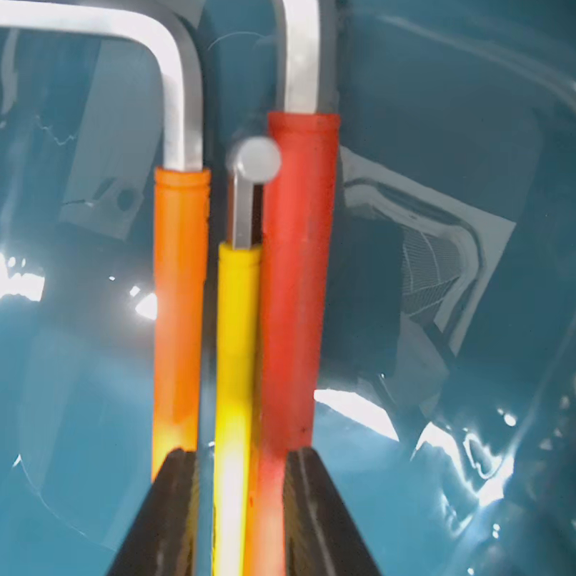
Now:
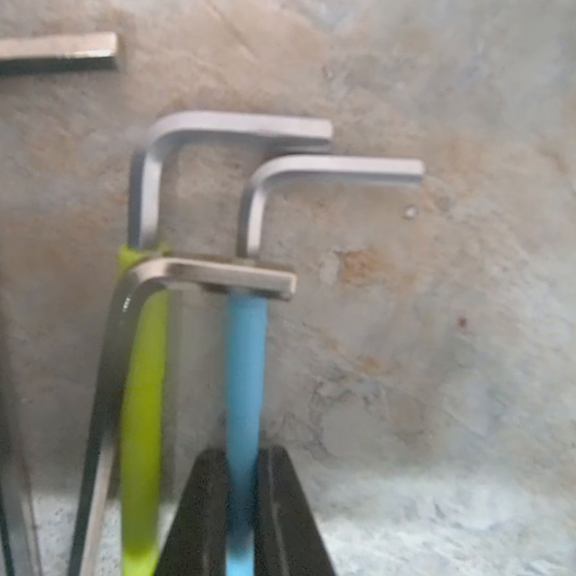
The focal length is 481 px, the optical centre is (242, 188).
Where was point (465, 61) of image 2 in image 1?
out of view
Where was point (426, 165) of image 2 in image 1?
out of view
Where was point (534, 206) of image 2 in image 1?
out of view
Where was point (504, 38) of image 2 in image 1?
out of view
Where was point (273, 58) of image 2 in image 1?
out of view
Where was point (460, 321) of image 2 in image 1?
out of view
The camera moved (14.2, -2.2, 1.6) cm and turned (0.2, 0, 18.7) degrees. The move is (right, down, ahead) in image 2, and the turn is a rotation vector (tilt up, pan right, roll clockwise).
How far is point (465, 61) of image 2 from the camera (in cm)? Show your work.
In image 1: out of view, so can't triangulate
Estimated depth ~ 7.6 cm
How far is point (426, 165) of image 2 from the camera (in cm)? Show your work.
In image 1: out of view, so can't triangulate
Estimated depth ~ 8.0 cm
